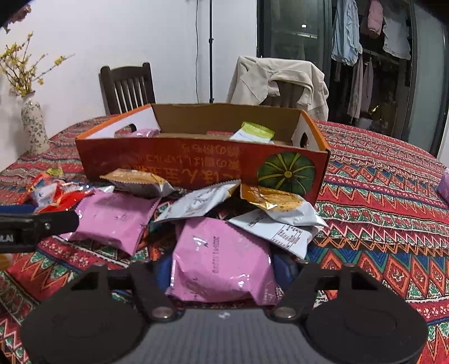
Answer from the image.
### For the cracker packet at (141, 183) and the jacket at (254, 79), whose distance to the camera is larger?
jacket

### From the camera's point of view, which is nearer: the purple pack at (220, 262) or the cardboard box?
purple pack

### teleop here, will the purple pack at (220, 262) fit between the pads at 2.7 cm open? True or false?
False

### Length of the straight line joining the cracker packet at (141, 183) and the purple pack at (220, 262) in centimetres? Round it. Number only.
11

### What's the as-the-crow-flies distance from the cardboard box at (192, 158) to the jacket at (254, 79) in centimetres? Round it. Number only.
102

